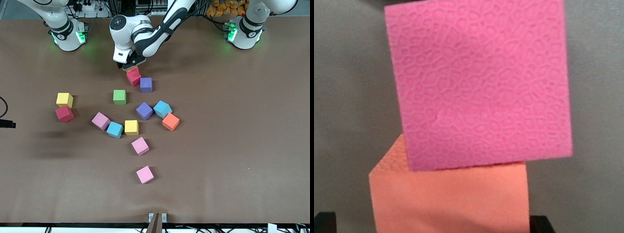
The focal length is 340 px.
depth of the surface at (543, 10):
10.8 cm
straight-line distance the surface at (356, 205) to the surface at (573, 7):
15.5 cm
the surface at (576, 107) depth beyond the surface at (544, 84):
6.1 cm
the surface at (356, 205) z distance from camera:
19.0 cm
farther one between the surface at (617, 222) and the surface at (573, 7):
The surface at (617, 222)
